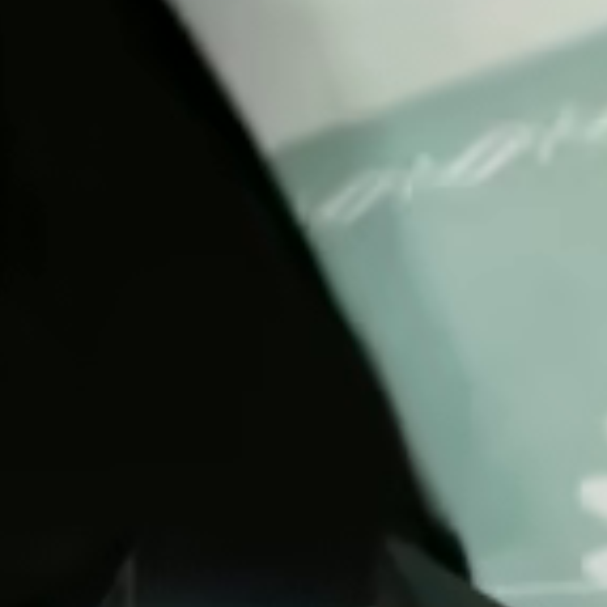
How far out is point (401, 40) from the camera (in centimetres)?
24.5

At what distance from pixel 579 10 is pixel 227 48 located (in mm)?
91

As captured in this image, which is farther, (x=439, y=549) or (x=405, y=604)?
(x=439, y=549)

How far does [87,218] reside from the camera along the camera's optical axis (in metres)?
0.29

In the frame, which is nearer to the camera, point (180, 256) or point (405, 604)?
point (405, 604)

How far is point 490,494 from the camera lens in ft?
0.88

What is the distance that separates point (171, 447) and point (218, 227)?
0.238 ft

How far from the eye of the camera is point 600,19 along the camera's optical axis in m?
0.22

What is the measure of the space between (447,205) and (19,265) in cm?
13.9

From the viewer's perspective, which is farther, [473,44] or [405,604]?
[473,44]

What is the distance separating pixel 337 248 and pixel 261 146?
0.04 m

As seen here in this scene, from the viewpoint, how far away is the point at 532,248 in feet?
0.80

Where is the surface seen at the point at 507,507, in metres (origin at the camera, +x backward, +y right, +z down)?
(-0.267, 0.056, 0.056)

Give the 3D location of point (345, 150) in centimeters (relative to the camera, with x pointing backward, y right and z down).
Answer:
(-25.9, 1.1, -4.0)

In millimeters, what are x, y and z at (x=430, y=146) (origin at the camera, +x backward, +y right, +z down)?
(-248, 31, -39)

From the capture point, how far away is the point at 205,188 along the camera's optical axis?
10.87 inches

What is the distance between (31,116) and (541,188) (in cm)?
15.2

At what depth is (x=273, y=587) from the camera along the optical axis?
11.86 inches

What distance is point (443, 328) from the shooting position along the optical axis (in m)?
0.26

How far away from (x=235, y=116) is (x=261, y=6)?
0.095 ft

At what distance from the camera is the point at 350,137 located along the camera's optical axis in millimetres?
258
